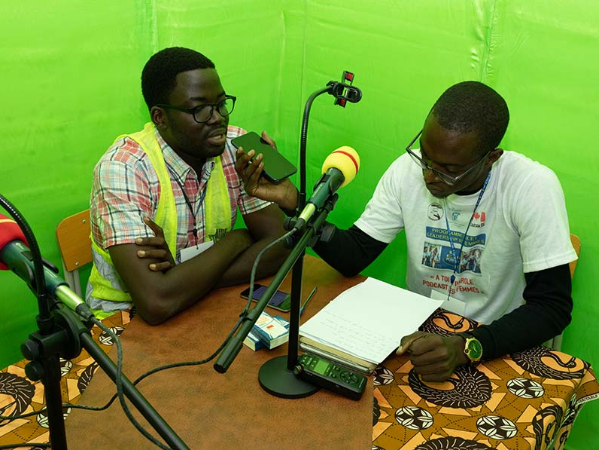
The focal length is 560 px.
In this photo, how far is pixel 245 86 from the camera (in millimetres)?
2888

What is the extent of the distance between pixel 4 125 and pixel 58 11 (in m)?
0.47

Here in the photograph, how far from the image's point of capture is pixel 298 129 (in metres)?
3.06

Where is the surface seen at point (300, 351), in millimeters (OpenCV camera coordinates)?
(3, 343, 1527)

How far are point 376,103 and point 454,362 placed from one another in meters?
1.50

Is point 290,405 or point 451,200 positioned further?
point 451,200

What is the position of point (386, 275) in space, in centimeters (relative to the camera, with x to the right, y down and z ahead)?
(44, 26, 286)

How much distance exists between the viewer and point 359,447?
4.01 ft

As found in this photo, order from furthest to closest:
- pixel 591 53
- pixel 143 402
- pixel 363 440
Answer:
1. pixel 591 53
2. pixel 363 440
3. pixel 143 402

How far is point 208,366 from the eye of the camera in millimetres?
1465

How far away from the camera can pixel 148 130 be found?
203cm

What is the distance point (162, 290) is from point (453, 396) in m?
0.85

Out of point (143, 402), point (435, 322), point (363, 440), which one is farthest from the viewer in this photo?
point (435, 322)

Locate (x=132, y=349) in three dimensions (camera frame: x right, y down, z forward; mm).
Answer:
(-451, 336, 1514)

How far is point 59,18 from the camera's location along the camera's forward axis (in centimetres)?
211

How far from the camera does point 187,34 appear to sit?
8.37 feet

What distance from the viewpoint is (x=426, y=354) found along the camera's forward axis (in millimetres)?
1445

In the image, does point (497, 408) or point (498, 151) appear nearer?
point (497, 408)

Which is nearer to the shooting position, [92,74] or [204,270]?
[204,270]

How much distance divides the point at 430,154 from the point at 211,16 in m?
1.44

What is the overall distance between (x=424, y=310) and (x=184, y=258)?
2.58ft

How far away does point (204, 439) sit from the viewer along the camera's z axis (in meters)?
1.22

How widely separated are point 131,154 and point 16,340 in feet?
3.47
